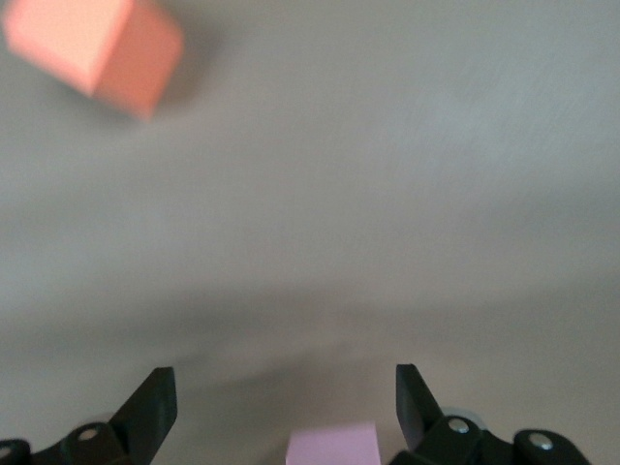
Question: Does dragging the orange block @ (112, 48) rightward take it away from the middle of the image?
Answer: no

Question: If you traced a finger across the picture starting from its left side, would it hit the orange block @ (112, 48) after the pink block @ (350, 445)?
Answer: no

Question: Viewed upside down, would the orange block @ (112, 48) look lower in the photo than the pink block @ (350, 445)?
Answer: yes

